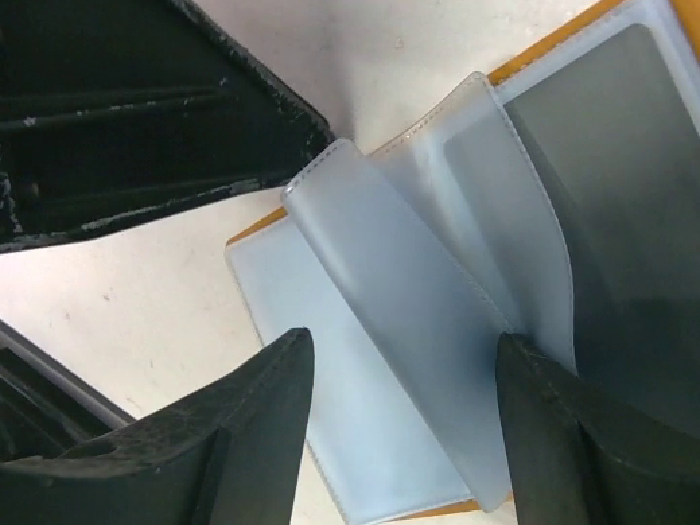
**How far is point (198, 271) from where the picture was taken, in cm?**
23

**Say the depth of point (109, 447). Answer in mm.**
77

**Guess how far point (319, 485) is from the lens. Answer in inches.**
9

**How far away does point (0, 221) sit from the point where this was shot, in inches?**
4

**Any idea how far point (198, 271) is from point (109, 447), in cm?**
16

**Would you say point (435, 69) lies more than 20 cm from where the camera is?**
no

